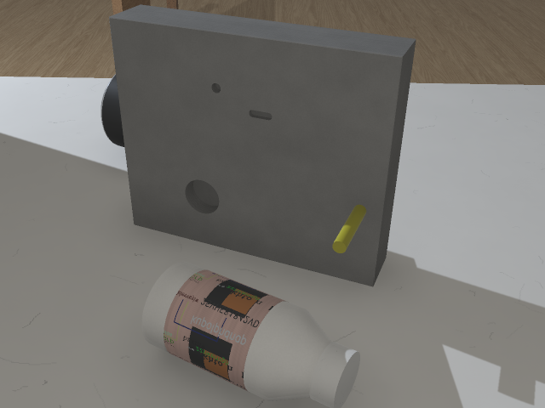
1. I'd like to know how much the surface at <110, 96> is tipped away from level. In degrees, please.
about 55°
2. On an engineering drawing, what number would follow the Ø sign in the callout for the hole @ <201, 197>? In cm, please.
about 3 cm
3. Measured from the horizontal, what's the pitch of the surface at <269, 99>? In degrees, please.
about 90°
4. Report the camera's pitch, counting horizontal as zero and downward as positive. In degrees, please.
about 31°
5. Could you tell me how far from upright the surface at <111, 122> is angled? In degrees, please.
about 0°
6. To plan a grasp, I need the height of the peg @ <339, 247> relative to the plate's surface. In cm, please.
about 4 cm
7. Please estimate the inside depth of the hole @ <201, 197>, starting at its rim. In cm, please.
about 1 cm
